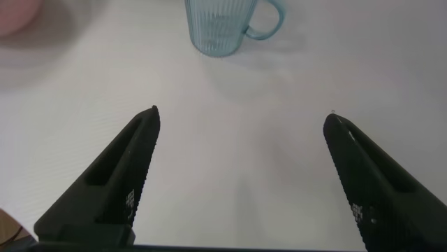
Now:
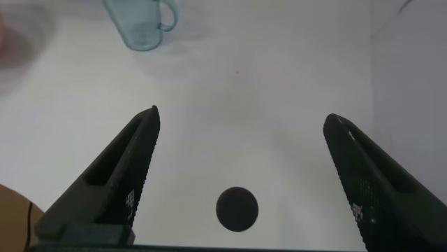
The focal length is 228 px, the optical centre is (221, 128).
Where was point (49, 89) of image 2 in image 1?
[86, 88]
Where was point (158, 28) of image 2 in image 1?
[244, 32]
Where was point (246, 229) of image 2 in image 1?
out of view
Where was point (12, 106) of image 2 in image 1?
[36, 105]
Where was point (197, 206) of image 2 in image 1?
out of view
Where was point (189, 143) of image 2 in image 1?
[257, 201]
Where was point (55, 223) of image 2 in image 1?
on the gripper
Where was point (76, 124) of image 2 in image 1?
hidden
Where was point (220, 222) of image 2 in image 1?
out of view
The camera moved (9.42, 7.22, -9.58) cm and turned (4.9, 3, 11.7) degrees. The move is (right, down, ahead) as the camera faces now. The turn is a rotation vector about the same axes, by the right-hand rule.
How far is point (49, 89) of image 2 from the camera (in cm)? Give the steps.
Match in image 1: (86, 88)
Lens distortion: small
Corrected for the turn = (86, 88) rotated by (-4.9, -3, -11.7) degrees = (67, 137)
Shift in y = 137 - 89 = 48 px
Pixels from centre = 137 - 128 = 9 px
Depth = (focal length * move down - pixels from centre * move ahead) / shift = (228 * 7.22 - 9 * (-9.58)) / 48 = (1646.16 - (-86.22)) / 48 = 1732.38 / 48 = 36.1 cm
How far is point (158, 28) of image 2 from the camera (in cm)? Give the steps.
Match in image 1: (244, 32)
Lens distortion: small
Corrected for the turn = (244, 32) rotated by (-4.9, -3, -11.7) degrees = (214, 53)
Shift in x = 214 - 158 = 56 px
Pixels from centre = 214 - 221 = -7 px
Depth = (focal length * move right - pixels from centre * move ahead) / shift = (228 * 9.42 - (-7) * (-9.58)) / 56 = (2147.76 - 67.06) / 56 = 2080.7 / 56 = 37.2 cm
